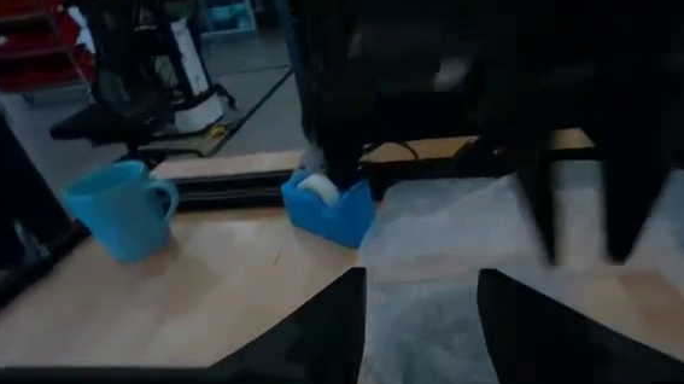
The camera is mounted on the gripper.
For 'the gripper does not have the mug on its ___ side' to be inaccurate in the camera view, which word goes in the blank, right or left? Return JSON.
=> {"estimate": "left"}
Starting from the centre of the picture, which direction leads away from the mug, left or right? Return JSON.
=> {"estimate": "right"}
